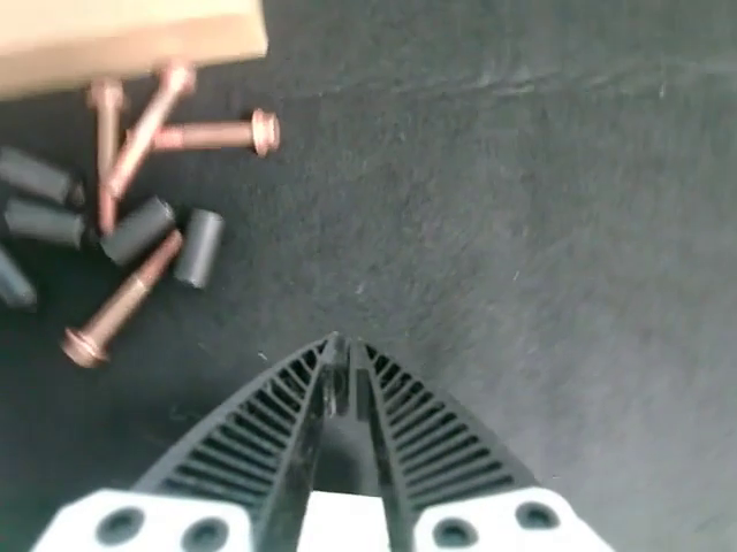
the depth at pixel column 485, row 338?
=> 25.8 cm
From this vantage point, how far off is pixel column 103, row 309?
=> 25.8 cm
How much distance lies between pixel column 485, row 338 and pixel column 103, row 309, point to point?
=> 18.9 cm
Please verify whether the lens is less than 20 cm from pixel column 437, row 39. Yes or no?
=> no
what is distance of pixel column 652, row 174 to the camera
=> 27.0 cm
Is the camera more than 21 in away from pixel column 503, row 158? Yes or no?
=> no
